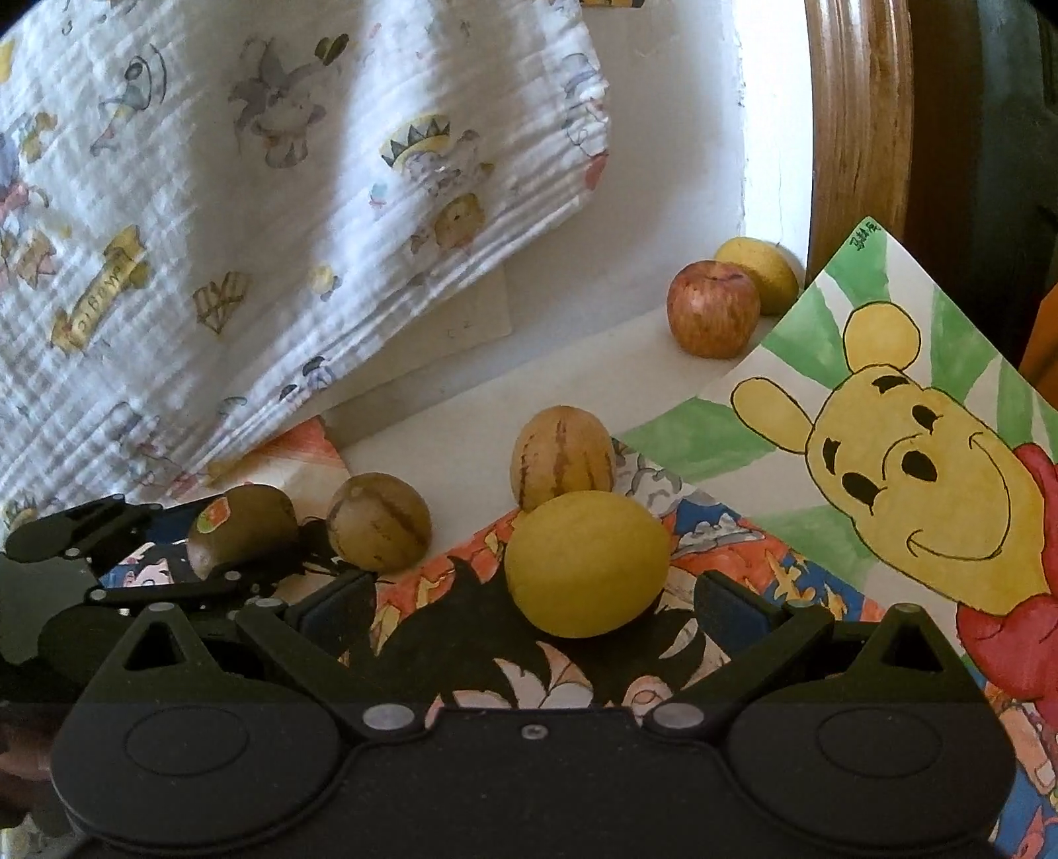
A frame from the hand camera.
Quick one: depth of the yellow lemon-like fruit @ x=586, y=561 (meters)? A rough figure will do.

0.17 meters

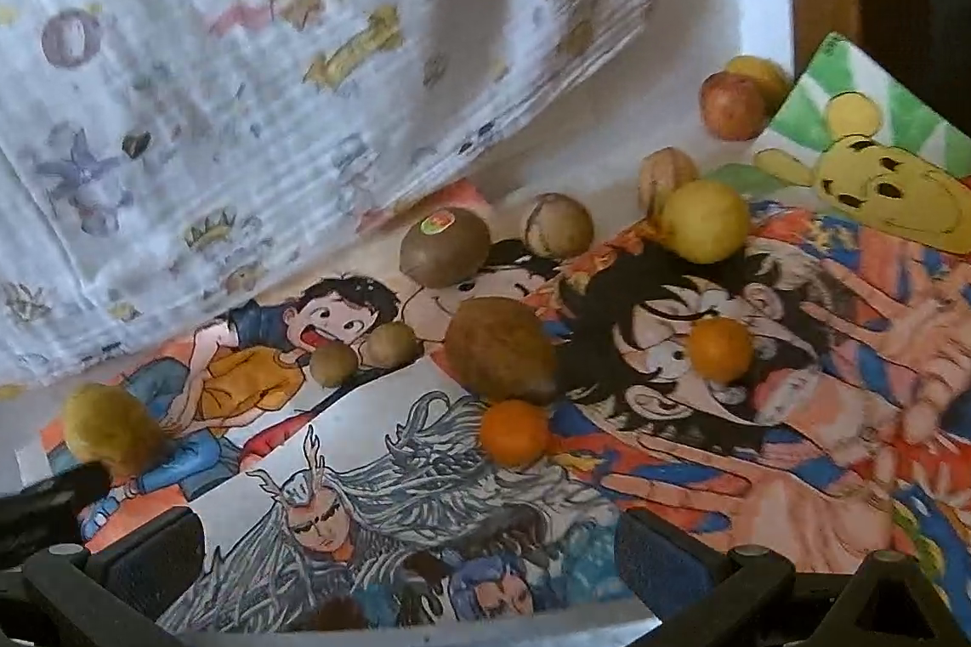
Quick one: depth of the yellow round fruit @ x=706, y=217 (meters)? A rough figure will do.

0.36 meters

